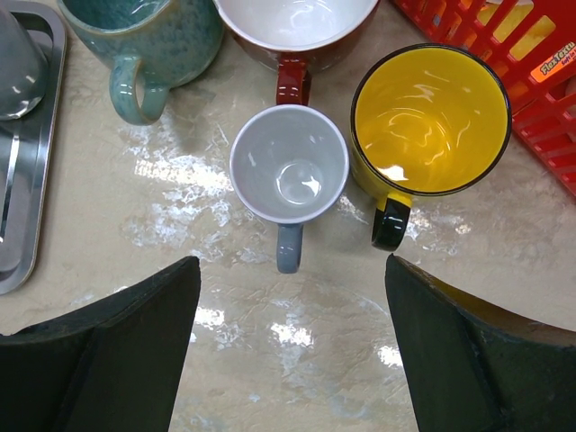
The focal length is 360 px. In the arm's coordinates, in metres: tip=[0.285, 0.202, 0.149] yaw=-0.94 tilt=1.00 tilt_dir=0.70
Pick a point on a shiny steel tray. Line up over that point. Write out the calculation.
Shiny steel tray: at (24, 137)
Going straight down, the gripper lands at: (313, 264)
Error right in the picture ≈ -0.257 m
Error up in the picture ≈ 0.114 m
Picture right, in the arm's axes = (cos(yaw), sin(yaw)) = (cos(-0.94), sin(-0.94)) = (0.590, -0.808)
Picture up, in the arm's axes = (-sin(yaw), cos(yaw)) = (0.808, 0.590)
Move = error right * picture right + error up * picture up = -0.257 * (0.590, -0.808) + 0.114 * (0.808, 0.590) = (-0.060, 0.275) m
Target = tip + move = (0.285, 0.202) + (-0.060, 0.275) = (0.225, 0.477) m
Length of the move = sqrt((-0.060)^2 + 0.275^2) = 0.281 m
Lined up before moving (within 0.02 m)? 0.281 >= 0.02, so no
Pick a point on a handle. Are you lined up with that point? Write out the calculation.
Handle: at (127, 67)
Going straight down, the gripper lands at: (313, 264)
Error right in the picture ≈ -0.118 m
Error up in the picture ≈ 0.131 m
Picture right, in the arm's axes = (cos(yaw), sin(yaw)) = (cos(-0.94), sin(-0.94)) = (0.590, -0.808)
Picture up, in the arm's axes = (-sin(yaw), cos(yaw)) = (0.808, 0.590)
Move = error right * picture right + error up * picture up = -0.118 * (0.590, -0.808) + 0.131 * (0.808, 0.590) = (0.036, 0.173) m
Target = tip + move = (0.285, 0.202) + (0.036, 0.173) = (0.321, 0.375) m
Length of the move = sqrt(0.036^2 + 0.173^2) = 0.177 m
Lined up (within 0.02 m)? 0.177 >= 0.02, so no
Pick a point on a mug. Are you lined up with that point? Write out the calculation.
Mug: at (430, 116)
Going straight down, the gripper lands at: (313, 264)
Error right in the picture ≈ 0.089 m
Error up in the picture ≈ 0.108 m
Picture right, in the arm's axes = (cos(yaw), sin(yaw)) = (cos(-0.94), sin(-0.94)) = (0.590, -0.808)
Picture up, in the arm's axes = (-sin(yaw), cos(yaw)) = (0.808, 0.590)
Move = error right * picture right + error up * picture up = 0.089 * (0.590, -0.808) + 0.108 * (0.808, 0.590) = (0.140, -0.008) m
Target = tip + move = (0.285, 0.202) + (0.140, -0.008) = (0.425, 0.194) m
Length of the move = sqrt(0.140^2 + (-0.008)^2) = 0.140 m
Lined up (within 0.02 m)? 0.140 >= 0.02, so no
